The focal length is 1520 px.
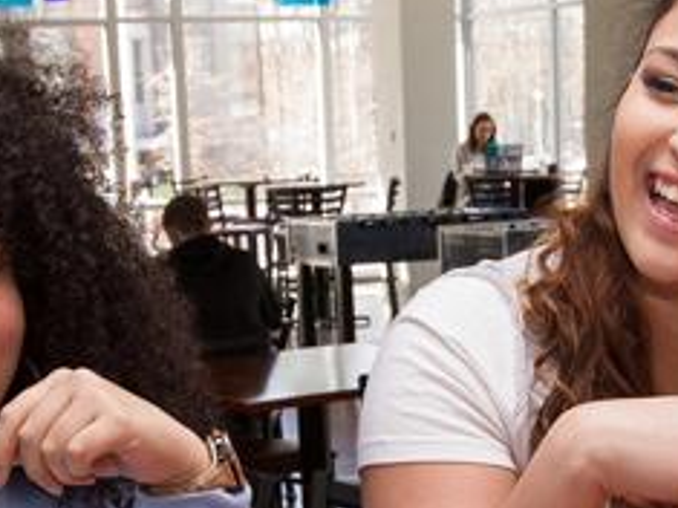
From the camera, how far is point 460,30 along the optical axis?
52.5 ft

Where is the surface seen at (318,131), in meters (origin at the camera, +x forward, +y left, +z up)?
(16.36, 0.20, 1.30)

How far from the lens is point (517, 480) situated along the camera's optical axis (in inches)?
60.8

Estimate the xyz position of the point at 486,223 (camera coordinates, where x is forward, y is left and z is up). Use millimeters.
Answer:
(7693, -750, 151)

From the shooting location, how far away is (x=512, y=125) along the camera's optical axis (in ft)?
50.4

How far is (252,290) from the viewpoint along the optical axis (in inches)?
215

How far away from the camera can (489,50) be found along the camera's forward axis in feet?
51.6

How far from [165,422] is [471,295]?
1.82ft

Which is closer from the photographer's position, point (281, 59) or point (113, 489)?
point (113, 489)

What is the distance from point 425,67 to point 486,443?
43.6ft

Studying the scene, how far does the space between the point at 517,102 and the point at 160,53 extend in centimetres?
366

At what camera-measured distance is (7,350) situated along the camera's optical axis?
61.1 inches

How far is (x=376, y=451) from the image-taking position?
5.34 ft

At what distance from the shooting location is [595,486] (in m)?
1.34

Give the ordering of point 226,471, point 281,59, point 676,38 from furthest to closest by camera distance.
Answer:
point 281,59
point 676,38
point 226,471

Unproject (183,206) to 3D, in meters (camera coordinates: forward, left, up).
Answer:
(6.26, 0.63, 0.19)

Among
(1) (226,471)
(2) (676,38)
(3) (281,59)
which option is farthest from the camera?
(3) (281,59)

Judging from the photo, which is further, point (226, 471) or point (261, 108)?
point (261, 108)

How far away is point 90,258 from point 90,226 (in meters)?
0.04

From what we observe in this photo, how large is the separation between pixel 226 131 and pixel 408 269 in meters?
5.52

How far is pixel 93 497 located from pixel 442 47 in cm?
1348

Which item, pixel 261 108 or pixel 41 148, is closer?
pixel 41 148

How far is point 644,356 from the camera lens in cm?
178
